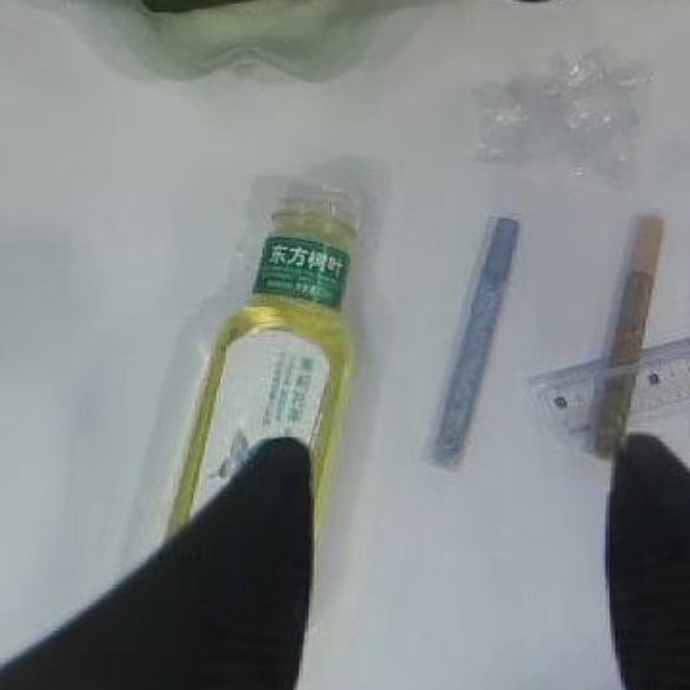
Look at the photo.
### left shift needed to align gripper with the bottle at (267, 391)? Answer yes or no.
Yes.

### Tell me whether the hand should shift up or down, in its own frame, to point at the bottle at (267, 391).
Down.

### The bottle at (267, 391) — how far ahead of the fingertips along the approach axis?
About 24.5 centimeters.

